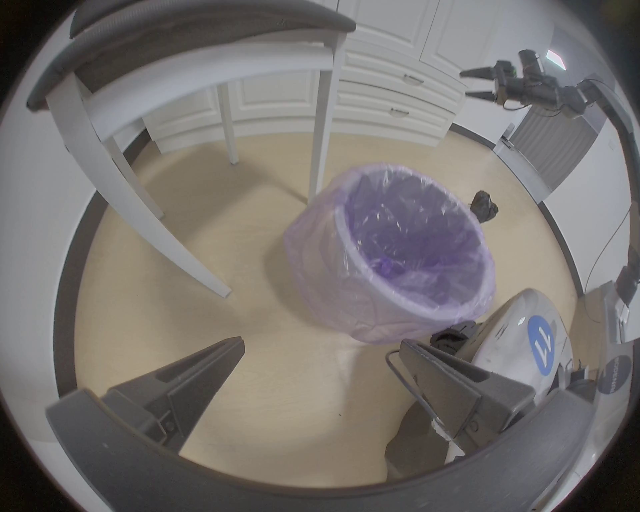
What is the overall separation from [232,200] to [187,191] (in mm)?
195

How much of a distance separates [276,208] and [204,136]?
1.922ft

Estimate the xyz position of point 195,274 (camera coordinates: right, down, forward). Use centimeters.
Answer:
(-19.8, 2.8, 23.7)

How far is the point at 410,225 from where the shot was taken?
0.29 metres

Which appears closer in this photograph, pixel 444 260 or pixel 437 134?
pixel 444 260

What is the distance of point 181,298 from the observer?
332mm

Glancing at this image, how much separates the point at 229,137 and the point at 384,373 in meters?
0.79

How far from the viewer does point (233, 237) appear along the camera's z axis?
42.1cm

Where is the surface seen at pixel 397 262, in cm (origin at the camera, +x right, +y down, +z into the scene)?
(15.2, 1.1, 32.0)

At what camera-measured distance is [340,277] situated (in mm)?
177

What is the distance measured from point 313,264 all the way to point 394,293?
0.330 feet

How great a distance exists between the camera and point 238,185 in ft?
1.67

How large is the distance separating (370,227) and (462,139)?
6.537 feet

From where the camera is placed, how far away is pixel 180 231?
0.41 metres

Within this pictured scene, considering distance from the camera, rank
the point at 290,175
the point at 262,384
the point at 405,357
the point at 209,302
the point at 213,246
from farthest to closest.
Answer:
the point at 290,175 > the point at 213,246 > the point at 209,302 > the point at 262,384 > the point at 405,357

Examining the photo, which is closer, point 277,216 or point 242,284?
point 242,284

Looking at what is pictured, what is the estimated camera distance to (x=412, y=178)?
0.24 metres

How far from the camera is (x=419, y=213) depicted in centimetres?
27.4

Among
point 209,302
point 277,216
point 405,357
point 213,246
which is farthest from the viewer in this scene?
point 277,216

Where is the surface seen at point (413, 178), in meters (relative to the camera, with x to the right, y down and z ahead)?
(0.149, -0.124, 0.238)

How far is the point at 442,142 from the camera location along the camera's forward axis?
0.98 m

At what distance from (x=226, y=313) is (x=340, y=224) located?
0.32 metres

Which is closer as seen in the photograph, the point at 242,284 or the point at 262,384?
the point at 262,384
